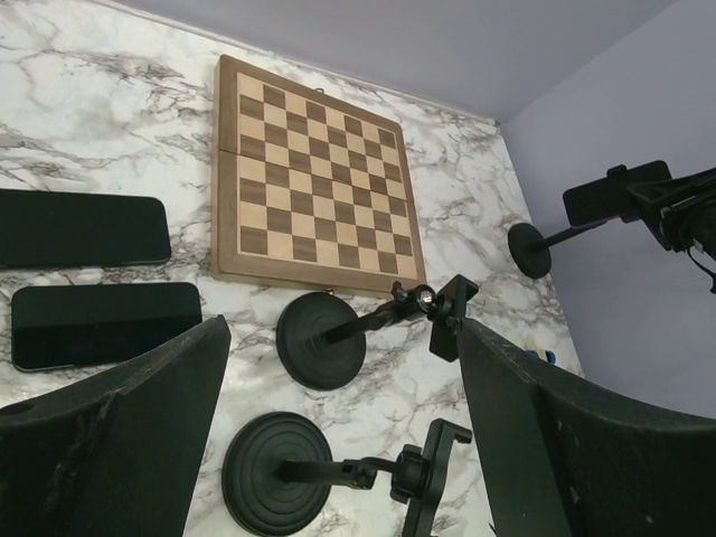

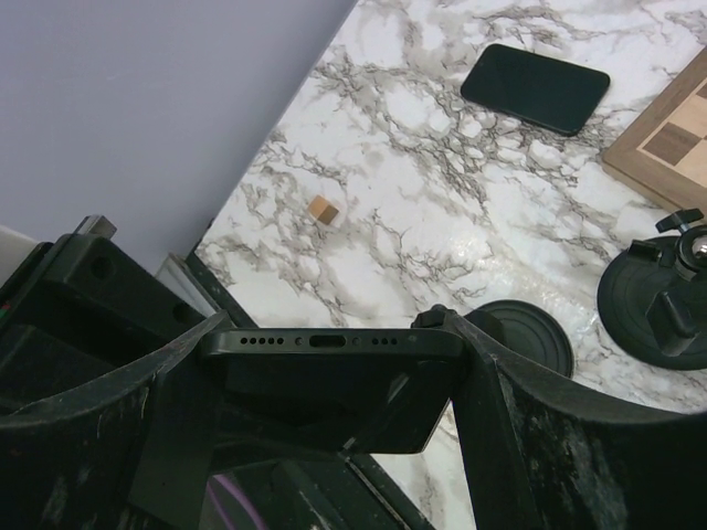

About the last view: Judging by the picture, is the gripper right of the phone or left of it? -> Left.
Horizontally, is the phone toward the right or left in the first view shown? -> Left.
